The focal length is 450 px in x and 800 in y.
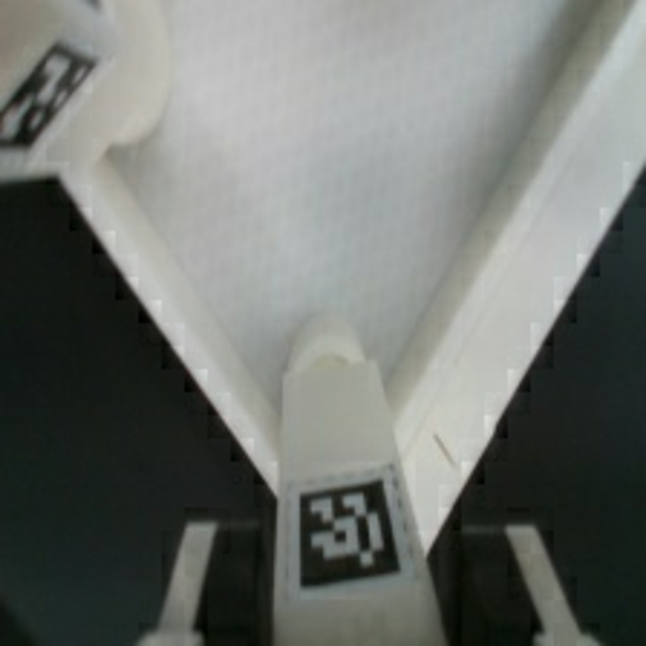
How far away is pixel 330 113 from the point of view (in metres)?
0.17

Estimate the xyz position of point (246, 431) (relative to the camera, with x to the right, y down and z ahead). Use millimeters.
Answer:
(-28, 22, 157)

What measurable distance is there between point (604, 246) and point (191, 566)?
18.2 centimetres

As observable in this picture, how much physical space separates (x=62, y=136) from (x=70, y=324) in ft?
0.26

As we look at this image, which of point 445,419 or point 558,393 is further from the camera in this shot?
point 558,393

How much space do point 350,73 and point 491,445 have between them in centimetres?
10.6

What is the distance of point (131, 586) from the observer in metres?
0.19

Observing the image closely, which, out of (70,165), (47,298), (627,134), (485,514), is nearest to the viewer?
(70,165)

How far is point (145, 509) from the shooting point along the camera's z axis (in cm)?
18.9

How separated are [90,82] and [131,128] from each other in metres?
0.04

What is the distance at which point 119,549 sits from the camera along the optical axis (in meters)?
0.19

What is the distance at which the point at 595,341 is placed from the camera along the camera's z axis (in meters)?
0.20

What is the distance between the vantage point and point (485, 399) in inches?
6.46

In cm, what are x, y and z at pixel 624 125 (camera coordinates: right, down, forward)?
(10.2, -3.7, 15.7)

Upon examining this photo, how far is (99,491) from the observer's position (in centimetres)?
18.7

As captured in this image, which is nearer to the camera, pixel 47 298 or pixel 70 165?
pixel 70 165

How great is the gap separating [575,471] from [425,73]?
0.12m

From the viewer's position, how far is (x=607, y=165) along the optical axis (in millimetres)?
158

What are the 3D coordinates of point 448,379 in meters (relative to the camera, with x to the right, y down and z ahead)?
(0.043, 0.012, 0.163)

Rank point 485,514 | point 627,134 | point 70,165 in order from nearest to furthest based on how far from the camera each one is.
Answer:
point 70,165
point 627,134
point 485,514

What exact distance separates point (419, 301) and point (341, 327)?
1.34 inches

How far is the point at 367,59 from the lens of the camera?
0.17 metres

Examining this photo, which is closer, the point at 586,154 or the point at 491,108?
the point at 586,154
